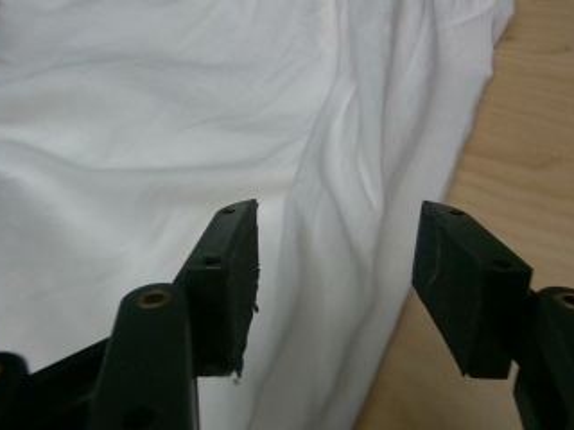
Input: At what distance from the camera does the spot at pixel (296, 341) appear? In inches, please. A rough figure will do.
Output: 6 inches.
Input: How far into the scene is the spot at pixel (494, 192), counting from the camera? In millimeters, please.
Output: 180 millimeters.
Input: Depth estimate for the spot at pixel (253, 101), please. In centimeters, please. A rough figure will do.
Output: 24 centimeters.
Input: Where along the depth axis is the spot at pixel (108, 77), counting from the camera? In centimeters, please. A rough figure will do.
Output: 27 centimeters.
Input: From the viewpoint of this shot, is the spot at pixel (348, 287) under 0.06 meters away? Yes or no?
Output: No.
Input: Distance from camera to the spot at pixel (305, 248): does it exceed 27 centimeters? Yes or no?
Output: No.
